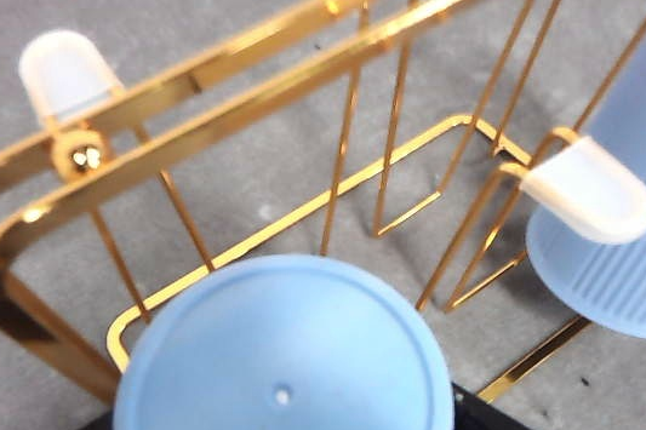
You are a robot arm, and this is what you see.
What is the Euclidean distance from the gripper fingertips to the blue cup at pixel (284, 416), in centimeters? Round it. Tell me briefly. The blue cup at pixel (284, 416) lies roughly 5 centimeters from the fingertips.
